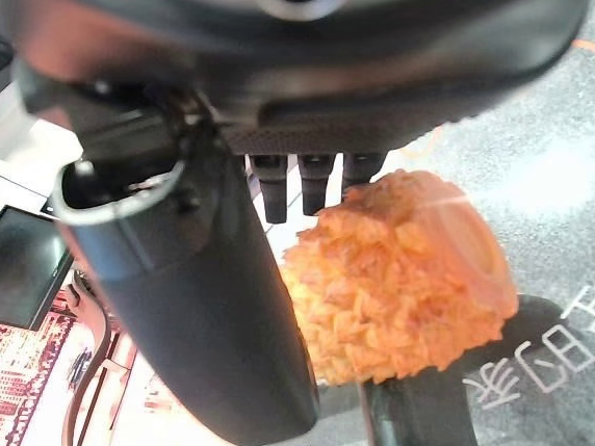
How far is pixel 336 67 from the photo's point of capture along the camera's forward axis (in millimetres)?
48

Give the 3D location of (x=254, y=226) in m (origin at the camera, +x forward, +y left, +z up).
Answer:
(0.065, 0.009, -0.001)

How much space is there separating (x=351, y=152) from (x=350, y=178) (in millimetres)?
53

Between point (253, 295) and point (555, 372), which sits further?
point (555, 372)

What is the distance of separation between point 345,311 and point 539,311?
71mm

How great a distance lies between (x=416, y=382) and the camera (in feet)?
0.477

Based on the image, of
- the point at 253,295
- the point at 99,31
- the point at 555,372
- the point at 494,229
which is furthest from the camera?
the point at 494,229

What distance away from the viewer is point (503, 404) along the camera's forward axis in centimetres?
11.2

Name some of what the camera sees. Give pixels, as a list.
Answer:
- pineapple [401,293]

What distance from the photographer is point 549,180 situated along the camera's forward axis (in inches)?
5.11

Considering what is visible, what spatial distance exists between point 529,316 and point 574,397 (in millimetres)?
29

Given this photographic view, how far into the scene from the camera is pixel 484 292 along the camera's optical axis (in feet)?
0.357

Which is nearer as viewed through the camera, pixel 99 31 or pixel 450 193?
pixel 99 31

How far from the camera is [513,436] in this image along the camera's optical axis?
4.16 inches

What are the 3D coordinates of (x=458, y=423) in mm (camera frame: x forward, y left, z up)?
(123, -65, -81)

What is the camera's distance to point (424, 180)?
0.433ft

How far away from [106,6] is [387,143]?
55 millimetres

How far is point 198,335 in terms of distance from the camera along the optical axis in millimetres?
60
